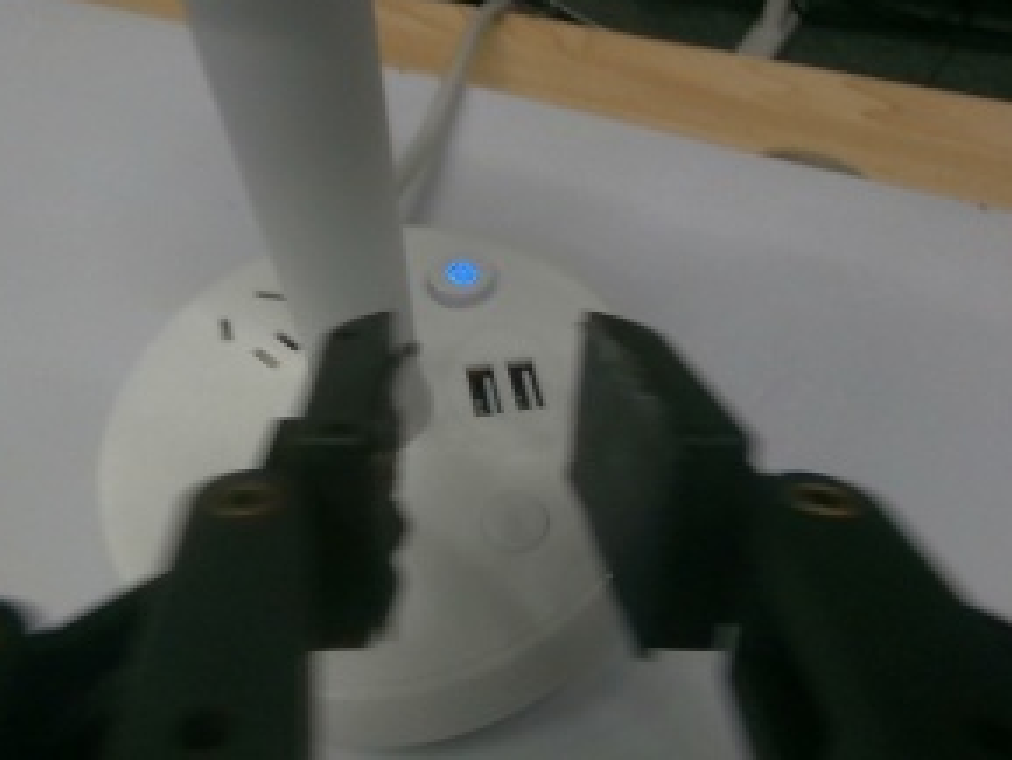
- How wide is the small round button @ [513, 520] from the gripper's point of view? (in mm) Format: JSON
- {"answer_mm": 12}
- In terms of depth, which comes first from the camera: the small round button @ [513, 520] or the small blue light? Format: JSON
- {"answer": "small round button"}
- How distant is the small round button @ [513, 520] from the small blue light @ [460, 271]? (in mm) Format: JSON
- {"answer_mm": 62}
